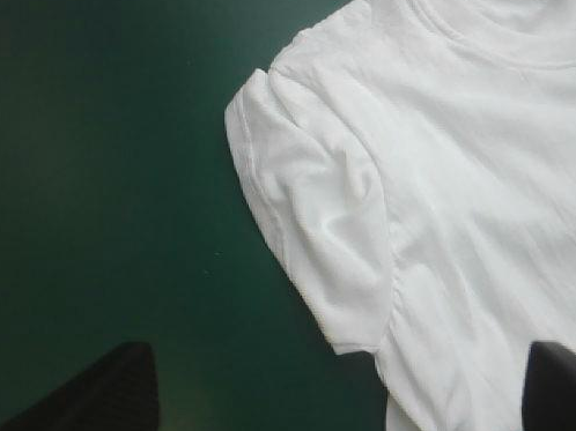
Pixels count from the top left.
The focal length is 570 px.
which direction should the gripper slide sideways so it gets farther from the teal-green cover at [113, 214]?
Right.
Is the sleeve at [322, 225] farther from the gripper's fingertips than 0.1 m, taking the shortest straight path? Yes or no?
Yes.
